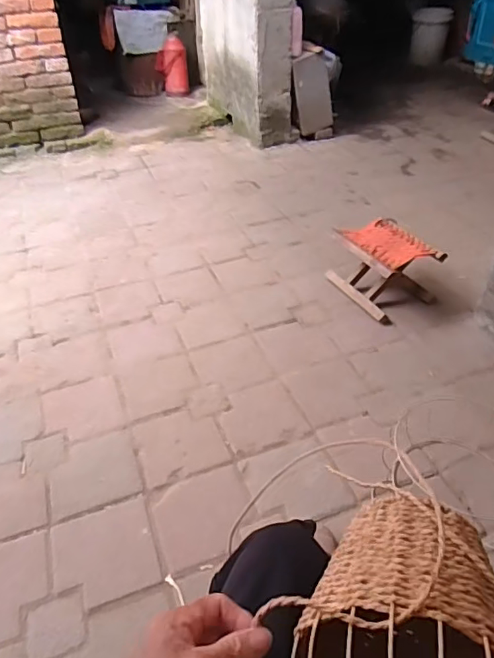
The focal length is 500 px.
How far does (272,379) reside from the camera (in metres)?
1.339

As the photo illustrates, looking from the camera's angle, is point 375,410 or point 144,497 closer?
point 144,497

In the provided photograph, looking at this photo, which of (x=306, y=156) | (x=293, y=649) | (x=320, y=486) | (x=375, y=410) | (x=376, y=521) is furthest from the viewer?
(x=306, y=156)

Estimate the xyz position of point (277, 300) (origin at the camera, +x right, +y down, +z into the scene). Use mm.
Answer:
(99, -93, 1610)

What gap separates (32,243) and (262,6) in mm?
1486

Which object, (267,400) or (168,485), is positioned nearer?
(168,485)

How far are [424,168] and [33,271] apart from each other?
187.3 cm

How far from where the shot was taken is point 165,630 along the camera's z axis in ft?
1.130

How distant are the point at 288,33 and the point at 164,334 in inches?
70.06

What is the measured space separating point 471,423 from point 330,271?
0.697m

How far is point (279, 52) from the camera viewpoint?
246.0 cm

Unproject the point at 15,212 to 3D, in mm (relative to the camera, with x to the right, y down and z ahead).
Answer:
(-1018, -511, 2192)

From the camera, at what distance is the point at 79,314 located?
1.593 metres

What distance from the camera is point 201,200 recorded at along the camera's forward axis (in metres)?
2.228

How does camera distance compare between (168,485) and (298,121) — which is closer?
(168,485)

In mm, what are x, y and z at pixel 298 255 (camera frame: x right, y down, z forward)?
(187, -269, 1819)

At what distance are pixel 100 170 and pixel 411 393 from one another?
2014 mm

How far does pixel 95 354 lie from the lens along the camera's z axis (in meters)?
1.443

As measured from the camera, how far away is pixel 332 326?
5.024 ft

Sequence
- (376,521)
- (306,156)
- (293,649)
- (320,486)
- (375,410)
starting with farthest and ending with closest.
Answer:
(306,156) → (375,410) → (320,486) → (376,521) → (293,649)

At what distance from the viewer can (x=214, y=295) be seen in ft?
5.383

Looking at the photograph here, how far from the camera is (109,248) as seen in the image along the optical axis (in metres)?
1.915

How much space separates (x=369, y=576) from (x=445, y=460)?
829 mm
